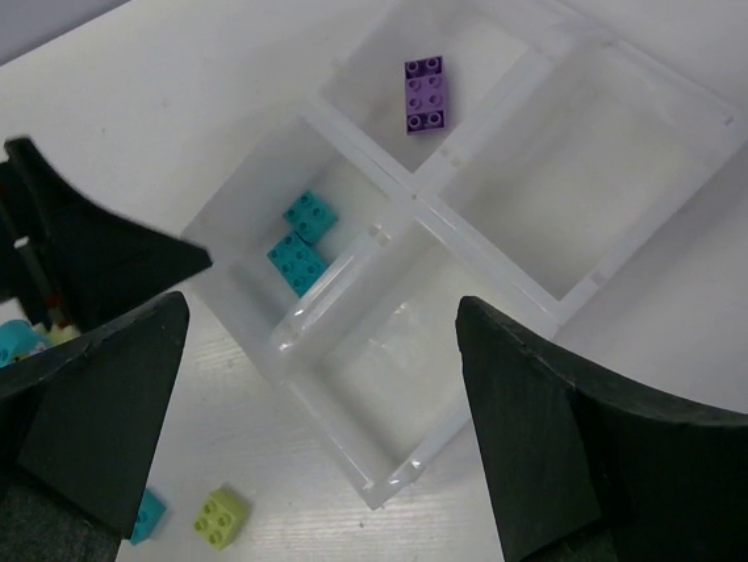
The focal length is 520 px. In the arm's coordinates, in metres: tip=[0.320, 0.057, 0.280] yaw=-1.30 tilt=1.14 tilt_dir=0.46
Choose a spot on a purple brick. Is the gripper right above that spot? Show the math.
Purple brick: pixel (425, 74)
Spot straight below the gripper: (461, 341)
Gap right in the picture ≈ -0.016 m
Gap up in the picture ≈ 0.211 m
Picture right, in the arm's axes = (cos(yaw), sin(yaw)) = (cos(-1.30), sin(-1.30)) = (0.267, -0.964)
Picture up, in the arm's axes = (-sin(yaw), cos(yaw)) = (0.964, 0.267)
Move = gap right · picture right + gap up · picture up = -0.016 · (0.267, -0.964) + 0.211 · (0.964, 0.267) = (0.199, 0.072) m
New position = tip + move = (0.320, 0.057) + (0.199, 0.072) = (0.519, 0.129) m
Length of the move = √(0.199² + 0.072²) = 0.212 m
Lined up (within 0.02 m)? 0.212 ≥ 0.02, so no
